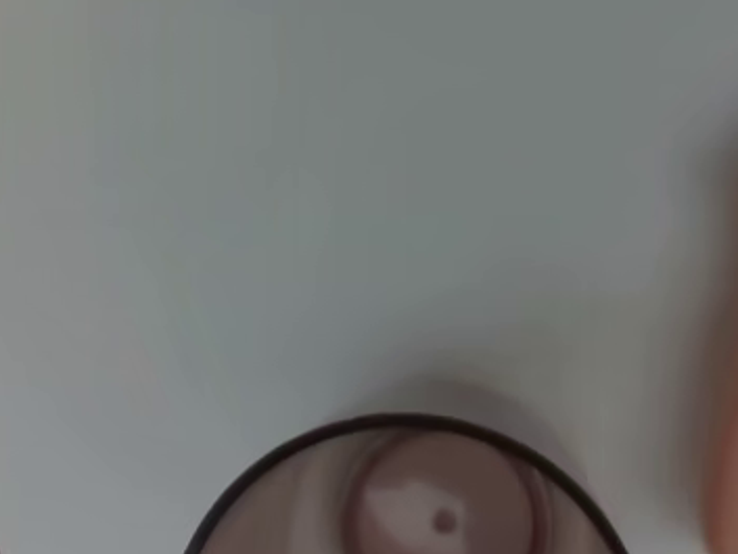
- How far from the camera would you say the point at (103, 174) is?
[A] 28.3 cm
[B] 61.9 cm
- [A]
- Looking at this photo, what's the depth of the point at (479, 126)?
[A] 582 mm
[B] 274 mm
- [B]
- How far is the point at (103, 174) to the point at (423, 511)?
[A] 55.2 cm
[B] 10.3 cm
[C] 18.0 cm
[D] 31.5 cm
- [B]
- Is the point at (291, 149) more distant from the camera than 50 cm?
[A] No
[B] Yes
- [A]
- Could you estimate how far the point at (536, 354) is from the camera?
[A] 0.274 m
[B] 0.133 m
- [A]
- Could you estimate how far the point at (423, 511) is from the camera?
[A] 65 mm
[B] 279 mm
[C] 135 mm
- [B]
